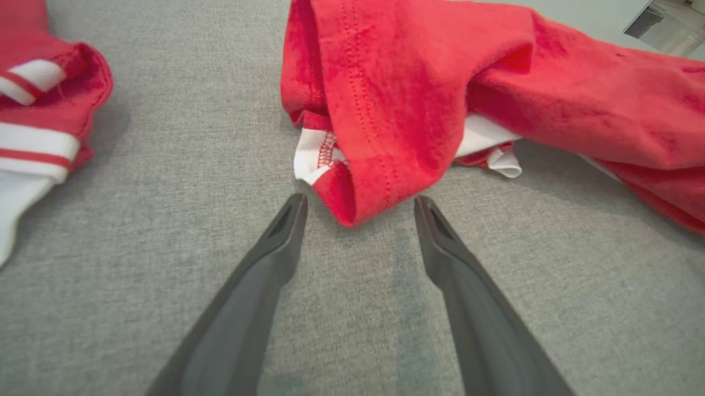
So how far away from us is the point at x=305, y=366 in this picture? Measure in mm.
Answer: 84 mm.
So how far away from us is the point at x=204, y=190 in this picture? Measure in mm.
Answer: 106 mm.
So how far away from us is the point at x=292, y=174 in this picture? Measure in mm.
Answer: 117 mm.
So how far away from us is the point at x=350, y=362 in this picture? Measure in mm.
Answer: 87 mm.
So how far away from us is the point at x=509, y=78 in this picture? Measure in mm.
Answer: 112 mm.
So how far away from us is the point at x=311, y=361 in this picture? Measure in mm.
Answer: 85 mm.
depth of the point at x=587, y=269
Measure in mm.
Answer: 122 mm.
